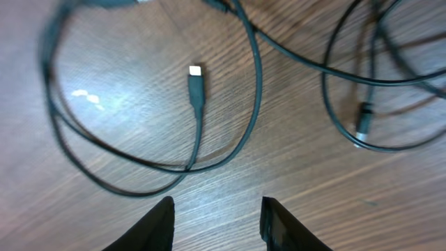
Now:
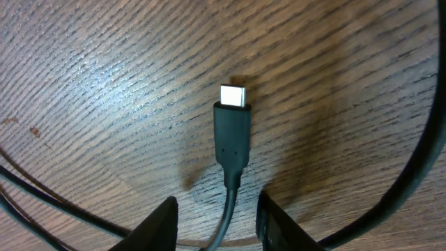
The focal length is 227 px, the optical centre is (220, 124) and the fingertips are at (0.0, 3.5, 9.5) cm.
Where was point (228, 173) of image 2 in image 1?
[196, 109]
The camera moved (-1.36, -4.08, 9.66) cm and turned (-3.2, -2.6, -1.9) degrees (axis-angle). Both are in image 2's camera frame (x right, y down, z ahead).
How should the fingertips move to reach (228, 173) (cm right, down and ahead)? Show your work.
In image 1: (196, 109)
Lens distortion: small
With the camera's turn undone = (196, 109) rotated by (3.2, 2.6, 1.9) degrees = (207, 96)
Disparity in y = 96 - 173 = -77 px
Pixels from centre = 96 - 124 = -28 px
Depth = (focal length * move down - pixels from centre * move ahead) / disparity = (227 * (-4.08) - (-28) * 9.66) / (-77) = (-926.16 - (-270.48)) / (-77) = -655.68 / (-77) = 8.5 cm
Right of the camera = (x - centre x) * depth / focal length = (228 - 220) * 8.5 / 227 = 0.3 cm
Down from the camera = (y - centre y) * depth / focal length = (173 - 124) * 8.5 / 227 = 1.8 cm
Offset = (right, down, depth) - fingertips = (0.3, 1.8, 8.5) - (0.0, 3.5, 9.5) = (0.3, -1.7, -1.0) cm
Between the fingers? no
